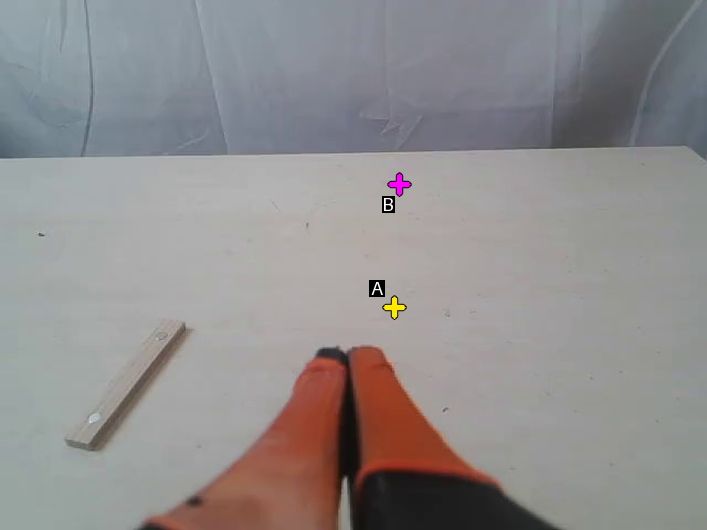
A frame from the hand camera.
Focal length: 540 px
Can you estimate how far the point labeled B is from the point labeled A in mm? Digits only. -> 220
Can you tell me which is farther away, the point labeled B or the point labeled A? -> point labeled B
